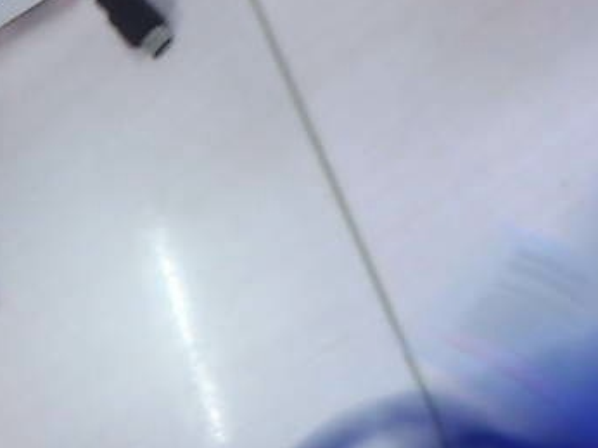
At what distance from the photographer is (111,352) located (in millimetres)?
357

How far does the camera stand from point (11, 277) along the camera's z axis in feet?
1.292

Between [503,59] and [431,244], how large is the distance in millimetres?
72

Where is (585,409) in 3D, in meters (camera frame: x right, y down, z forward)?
(0.092, 0.059, 0.257)

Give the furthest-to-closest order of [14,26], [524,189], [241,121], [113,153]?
[14,26], [113,153], [241,121], [524,189]

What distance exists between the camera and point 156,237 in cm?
35.2

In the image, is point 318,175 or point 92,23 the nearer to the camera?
point 318,175

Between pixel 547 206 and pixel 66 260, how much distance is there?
0.225 m

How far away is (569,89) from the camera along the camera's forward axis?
26.9cm

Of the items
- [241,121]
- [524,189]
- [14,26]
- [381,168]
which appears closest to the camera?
[524,189]

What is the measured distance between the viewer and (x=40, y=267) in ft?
1.263

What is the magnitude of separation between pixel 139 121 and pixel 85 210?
50mm

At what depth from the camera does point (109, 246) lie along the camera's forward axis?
0.365m

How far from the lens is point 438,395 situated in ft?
0.923

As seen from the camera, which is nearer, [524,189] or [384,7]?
[524,189]

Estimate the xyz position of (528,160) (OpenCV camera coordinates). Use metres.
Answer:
(0.080, -0.022, 0.274)

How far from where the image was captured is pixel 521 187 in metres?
0.274

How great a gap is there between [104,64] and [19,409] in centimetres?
16.9

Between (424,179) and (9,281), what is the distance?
0.220m

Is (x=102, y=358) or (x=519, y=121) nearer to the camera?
(x=519, y=121)

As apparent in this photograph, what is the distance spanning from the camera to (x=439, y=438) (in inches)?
11.01

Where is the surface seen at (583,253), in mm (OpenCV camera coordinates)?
(95, 10, 262)

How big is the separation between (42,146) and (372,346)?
0.666 feet
